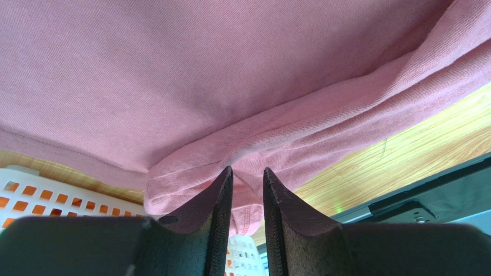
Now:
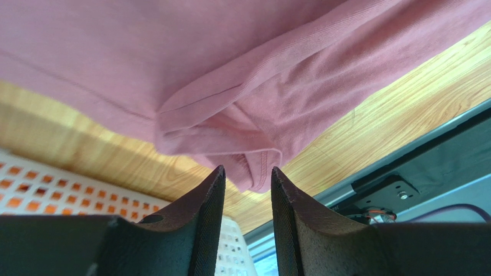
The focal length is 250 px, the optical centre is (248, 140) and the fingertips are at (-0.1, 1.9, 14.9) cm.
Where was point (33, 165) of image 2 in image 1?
[61, 185]
